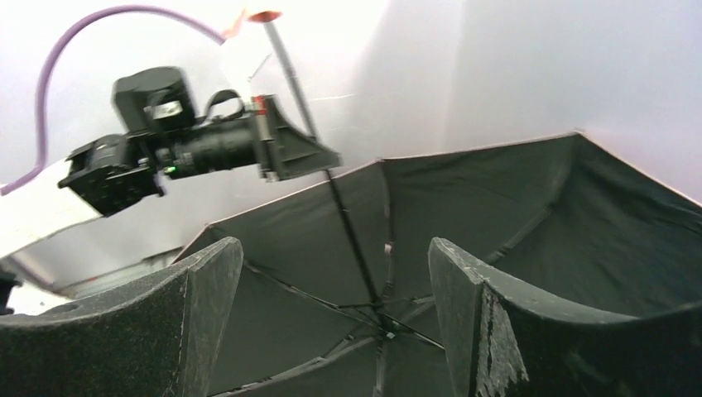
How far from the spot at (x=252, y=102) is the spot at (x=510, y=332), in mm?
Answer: around 372 mm
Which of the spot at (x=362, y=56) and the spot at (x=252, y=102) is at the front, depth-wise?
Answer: the spot at (x=252, y=102)
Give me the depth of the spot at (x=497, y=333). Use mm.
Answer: around 81 mm
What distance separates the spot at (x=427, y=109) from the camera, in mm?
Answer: around 901 mm
